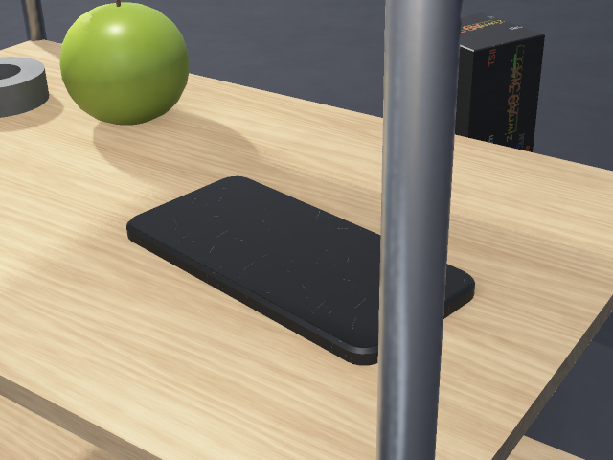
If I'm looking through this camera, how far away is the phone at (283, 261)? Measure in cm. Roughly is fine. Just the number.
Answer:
39
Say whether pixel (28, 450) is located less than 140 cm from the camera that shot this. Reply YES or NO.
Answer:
YES
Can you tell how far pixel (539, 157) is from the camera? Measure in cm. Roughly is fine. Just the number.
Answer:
50
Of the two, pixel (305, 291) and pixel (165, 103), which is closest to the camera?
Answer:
pixel (305, 291)
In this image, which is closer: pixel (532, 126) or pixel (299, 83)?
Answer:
pixel (532, 126)
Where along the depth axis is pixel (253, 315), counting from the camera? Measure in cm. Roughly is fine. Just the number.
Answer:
37
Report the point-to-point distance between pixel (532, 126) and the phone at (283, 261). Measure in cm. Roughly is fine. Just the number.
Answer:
40
